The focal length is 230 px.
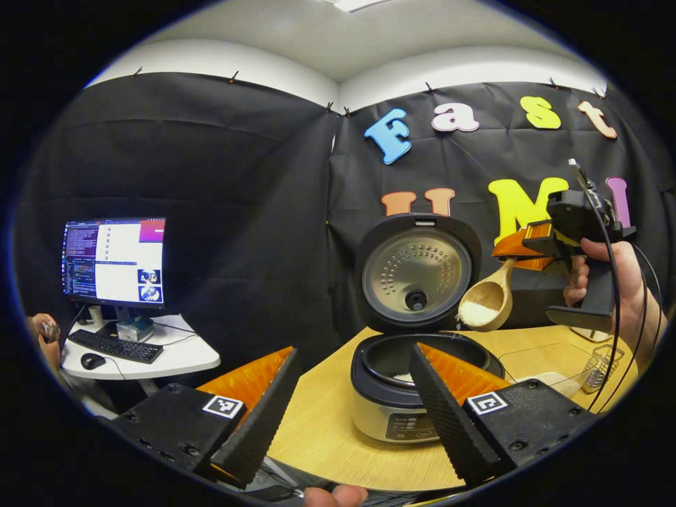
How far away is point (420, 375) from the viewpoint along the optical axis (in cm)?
11.1

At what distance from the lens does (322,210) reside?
104.6 cm

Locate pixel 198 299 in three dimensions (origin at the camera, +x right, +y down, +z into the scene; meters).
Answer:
(-0.528, 0.192, 0.711)

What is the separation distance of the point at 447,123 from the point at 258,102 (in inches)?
33.91

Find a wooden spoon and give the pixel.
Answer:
[486, 303]

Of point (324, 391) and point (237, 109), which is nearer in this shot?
point (324, 391)

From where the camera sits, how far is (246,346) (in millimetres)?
805

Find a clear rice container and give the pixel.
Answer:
[541, 370]

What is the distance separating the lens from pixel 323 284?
1024 millimetres

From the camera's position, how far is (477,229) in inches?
27.08

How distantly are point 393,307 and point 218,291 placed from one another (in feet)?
2.21

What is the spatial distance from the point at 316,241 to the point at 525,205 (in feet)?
2.88

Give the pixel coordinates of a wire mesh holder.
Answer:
[601,366]

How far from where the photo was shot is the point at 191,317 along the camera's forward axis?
0.69 metres

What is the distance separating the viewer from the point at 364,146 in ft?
3.29

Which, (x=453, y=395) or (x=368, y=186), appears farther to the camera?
(x=368, y=186)

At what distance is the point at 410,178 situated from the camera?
86.7cm

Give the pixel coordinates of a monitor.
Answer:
[115,260]

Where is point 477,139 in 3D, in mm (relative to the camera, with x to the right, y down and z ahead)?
(544, -526, 658)

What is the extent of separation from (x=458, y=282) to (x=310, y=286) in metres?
0.72

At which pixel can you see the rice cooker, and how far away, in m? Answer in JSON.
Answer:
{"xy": [393, 412], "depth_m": 0.182}

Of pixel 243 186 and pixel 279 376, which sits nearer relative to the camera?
pixel 279 376
